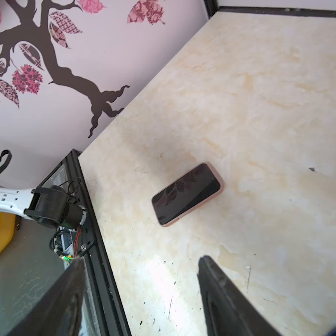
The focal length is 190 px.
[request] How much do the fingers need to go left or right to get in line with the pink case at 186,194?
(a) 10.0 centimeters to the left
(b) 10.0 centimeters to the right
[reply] b
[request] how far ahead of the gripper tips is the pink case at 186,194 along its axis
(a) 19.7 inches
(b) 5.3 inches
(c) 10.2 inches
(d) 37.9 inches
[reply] c
